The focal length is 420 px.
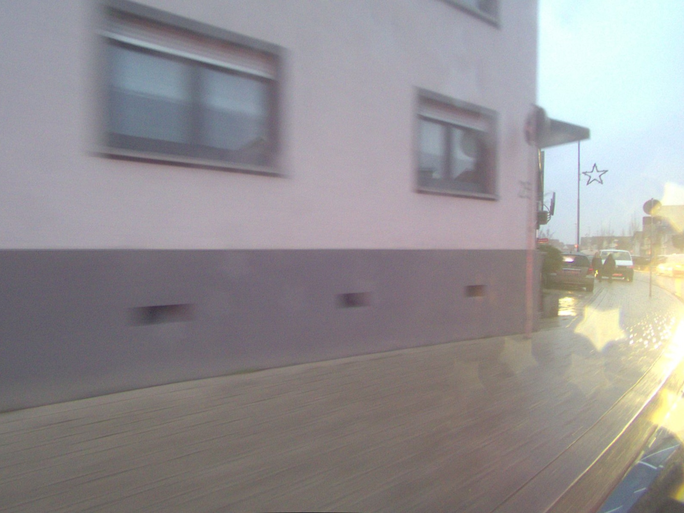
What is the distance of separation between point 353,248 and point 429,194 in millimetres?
1611

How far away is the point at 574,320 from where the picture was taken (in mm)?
9199

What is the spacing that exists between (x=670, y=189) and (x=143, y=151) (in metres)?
52.1

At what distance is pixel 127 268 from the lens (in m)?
3.81

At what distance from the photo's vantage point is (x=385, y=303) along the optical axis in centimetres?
567

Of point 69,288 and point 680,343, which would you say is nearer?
point 69,288

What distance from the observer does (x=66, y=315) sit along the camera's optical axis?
348 cm

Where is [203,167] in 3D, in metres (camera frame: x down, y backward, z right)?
(-0.87, -4.25, -1.42)

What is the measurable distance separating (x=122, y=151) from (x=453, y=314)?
4.90m

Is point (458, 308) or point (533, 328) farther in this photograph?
point (533, 328)

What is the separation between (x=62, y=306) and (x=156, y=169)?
145 cm

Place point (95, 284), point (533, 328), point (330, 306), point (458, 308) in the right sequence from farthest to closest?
point (533, 328), point (458, 308), point (330, 306), point (95, 284)

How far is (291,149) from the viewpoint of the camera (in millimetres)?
4891

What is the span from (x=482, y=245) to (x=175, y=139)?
16.2ft

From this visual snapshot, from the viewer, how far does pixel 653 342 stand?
7663mm

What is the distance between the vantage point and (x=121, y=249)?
3778 mm

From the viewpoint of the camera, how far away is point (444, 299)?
6362mm

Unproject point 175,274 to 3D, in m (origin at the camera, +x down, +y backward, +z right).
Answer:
(0.17, -4.06, -1.64)

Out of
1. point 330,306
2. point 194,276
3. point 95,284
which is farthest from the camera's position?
point 330,306

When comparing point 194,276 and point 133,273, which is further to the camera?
point 194,276

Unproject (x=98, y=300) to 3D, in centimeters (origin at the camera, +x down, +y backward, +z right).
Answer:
(38, -366, -218)

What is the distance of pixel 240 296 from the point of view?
4434 millimetres

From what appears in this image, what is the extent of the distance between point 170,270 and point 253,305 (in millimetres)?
966
